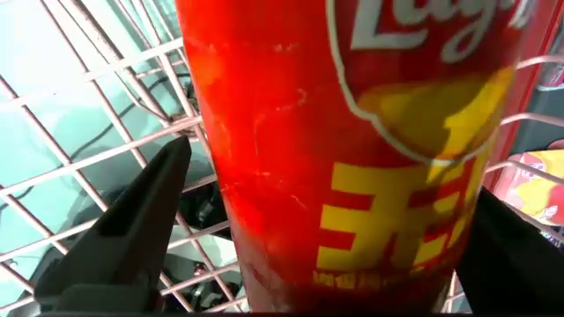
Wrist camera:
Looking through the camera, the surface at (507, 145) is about 24.6 cm away.
